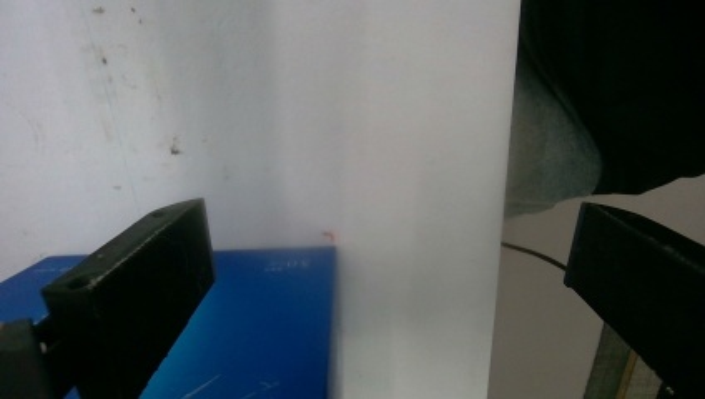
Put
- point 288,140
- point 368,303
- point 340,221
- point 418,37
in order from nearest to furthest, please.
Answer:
point 418,37 < point 288,140 < point 340,221 < point 368,303

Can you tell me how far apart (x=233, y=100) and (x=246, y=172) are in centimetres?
5.4

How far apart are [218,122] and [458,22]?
18.7cm

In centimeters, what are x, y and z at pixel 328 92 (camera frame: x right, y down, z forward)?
(-1.8, -7.9, 26.5)

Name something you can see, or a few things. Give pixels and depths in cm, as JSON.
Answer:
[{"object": "box", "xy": [250, 325], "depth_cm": 21.3}]

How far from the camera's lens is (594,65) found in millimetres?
319

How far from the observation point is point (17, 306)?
0.23 metres

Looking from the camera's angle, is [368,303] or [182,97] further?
[368,303]

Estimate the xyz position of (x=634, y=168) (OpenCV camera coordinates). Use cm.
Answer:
(28.6, -3.2, 36.4)

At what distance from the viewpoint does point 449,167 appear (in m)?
0.28

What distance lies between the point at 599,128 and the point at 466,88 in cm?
17.5

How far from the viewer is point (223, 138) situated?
0.898 feet

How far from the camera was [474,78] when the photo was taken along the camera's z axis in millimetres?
264

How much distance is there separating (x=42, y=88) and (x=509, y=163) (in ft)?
1.34

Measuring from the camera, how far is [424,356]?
1.139 ft

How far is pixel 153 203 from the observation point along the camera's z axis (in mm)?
289

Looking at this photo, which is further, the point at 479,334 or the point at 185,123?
the point at 479,334

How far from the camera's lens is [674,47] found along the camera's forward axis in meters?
0.28
